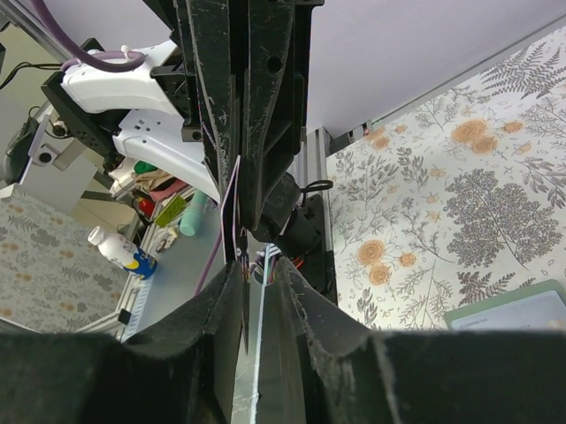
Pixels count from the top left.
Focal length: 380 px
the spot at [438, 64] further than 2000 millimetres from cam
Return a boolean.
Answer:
False
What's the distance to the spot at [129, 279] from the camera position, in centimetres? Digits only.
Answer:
92.3
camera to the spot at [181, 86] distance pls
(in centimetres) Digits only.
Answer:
34.2
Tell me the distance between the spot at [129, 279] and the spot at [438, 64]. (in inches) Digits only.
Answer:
32.3
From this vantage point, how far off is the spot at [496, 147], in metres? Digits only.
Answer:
0.502
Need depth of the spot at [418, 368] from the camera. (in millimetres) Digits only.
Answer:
32
